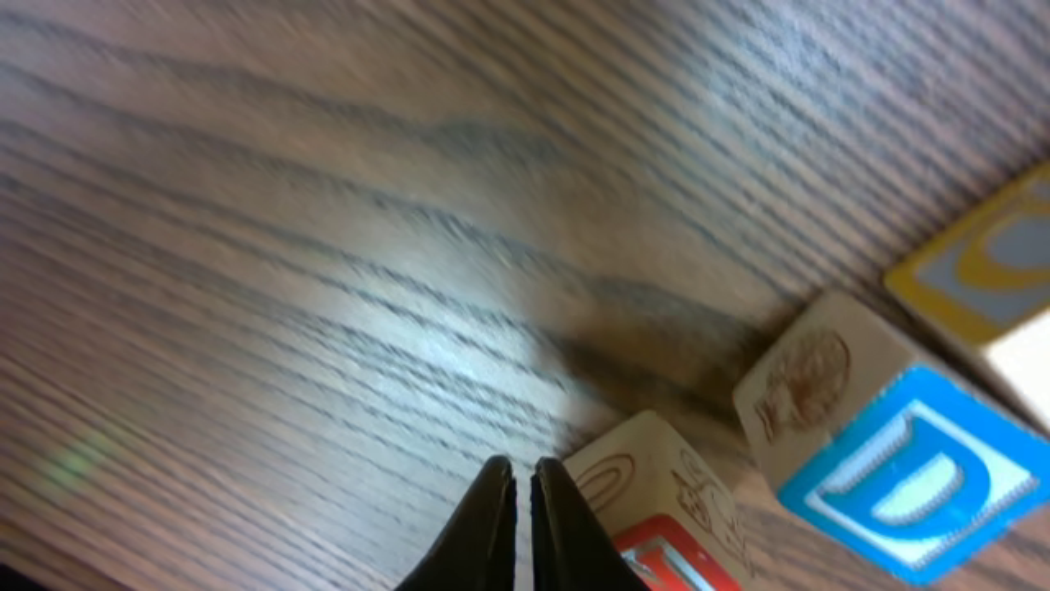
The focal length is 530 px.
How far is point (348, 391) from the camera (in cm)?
12.4
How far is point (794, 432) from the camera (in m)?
0.09
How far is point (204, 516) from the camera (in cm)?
14.8
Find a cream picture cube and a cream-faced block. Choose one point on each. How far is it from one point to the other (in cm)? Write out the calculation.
Cream picture cube: pixel (898, 460), depth ~ 7.7 cm
Cream-faced block: pixel (972, 281), depth ~ 8.0 cm
Difference across the image ~ 3.0 cm
Depth difference = 8.0 - 7.7 = 0.3 cm
Total distance = sqrt(difference across the image**2 + depth difference**2) = sqrt(3.0**2 + 0.3**2) = 3.0 cm
